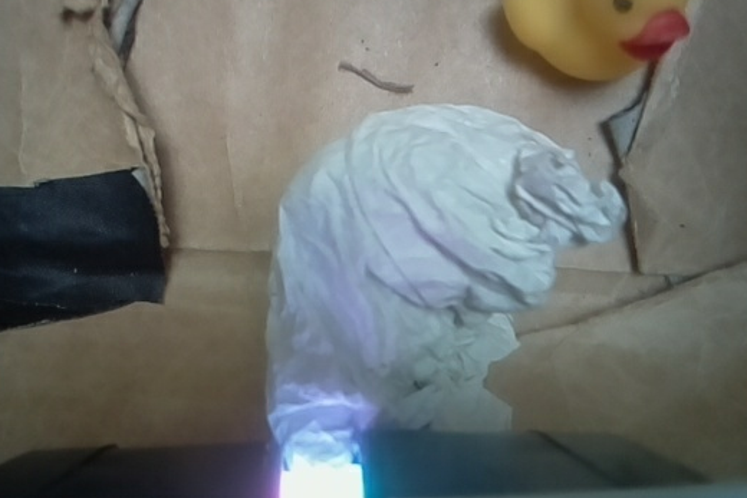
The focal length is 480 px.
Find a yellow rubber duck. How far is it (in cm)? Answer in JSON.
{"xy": [602, 10], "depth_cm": 6.9}
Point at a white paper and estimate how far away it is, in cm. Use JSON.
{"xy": [427, 263], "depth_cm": 7.4}
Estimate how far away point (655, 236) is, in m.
0.09
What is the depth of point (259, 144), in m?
0.09
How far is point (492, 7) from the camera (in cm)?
8.6
